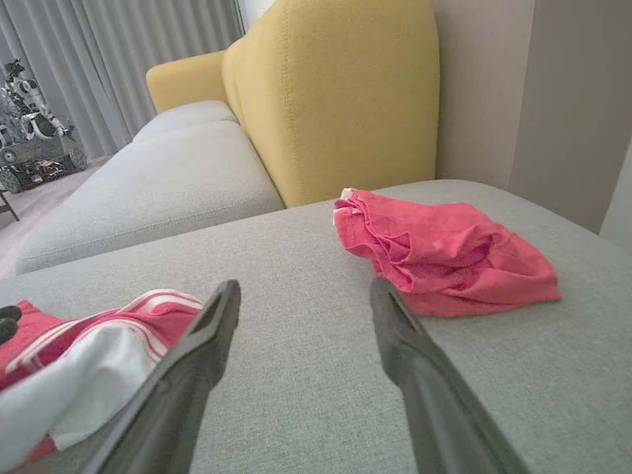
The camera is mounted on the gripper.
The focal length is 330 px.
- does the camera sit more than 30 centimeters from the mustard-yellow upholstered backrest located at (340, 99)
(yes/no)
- yes
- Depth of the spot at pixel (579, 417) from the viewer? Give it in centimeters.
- roughly 18.1 centimeters
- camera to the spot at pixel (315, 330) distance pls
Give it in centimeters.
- roughly 25.7 centimeters
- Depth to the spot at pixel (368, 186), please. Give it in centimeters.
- roughly 65.5 centimeters
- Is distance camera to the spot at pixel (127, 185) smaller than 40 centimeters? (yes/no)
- no
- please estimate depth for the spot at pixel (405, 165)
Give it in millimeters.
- roughly 658 millimeters
